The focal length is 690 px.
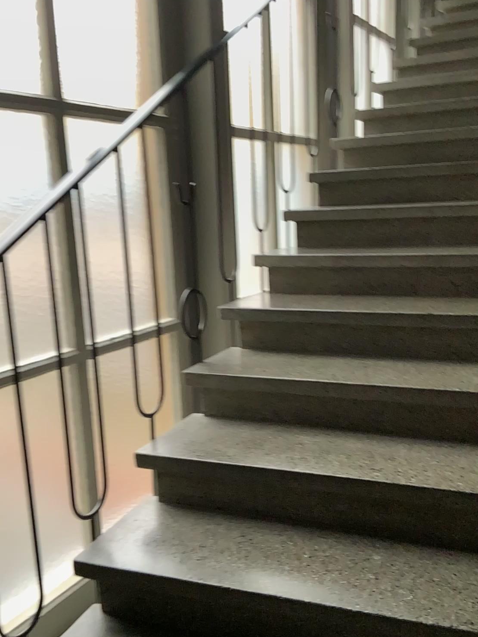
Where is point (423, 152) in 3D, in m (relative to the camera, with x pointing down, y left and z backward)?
(-0.77, -0.86, -3.20)

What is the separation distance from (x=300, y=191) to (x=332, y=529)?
202 cm

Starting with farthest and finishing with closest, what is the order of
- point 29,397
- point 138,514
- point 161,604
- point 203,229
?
point 203,229, point 29,397, point 138,514, point 161,604

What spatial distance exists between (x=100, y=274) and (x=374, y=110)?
2074mm

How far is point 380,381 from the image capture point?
203 centimetres

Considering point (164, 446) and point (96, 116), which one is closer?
point (164, 446)

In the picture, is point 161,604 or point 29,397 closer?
point 161,604

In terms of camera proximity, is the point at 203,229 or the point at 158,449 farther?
the point at 203,229

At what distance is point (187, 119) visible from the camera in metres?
2.89

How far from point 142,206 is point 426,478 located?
1451 mm

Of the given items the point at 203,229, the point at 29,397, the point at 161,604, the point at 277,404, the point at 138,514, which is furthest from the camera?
the point at 203,229

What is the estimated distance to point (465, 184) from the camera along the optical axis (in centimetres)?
294

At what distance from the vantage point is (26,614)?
2.12 metres

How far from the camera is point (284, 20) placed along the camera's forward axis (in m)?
3.69

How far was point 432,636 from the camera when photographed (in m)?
1.40

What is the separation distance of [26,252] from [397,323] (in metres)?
1.20

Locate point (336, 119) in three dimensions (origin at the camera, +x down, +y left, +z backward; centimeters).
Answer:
(-106, -52, -367)

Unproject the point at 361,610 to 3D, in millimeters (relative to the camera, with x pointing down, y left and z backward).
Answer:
(615, -258, -1432)

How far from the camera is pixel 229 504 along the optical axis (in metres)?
1.90

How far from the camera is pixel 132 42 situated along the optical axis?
263 centimetres

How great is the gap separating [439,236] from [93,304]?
4.62 feet

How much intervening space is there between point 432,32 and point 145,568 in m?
4.20

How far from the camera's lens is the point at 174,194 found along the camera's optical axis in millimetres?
2798
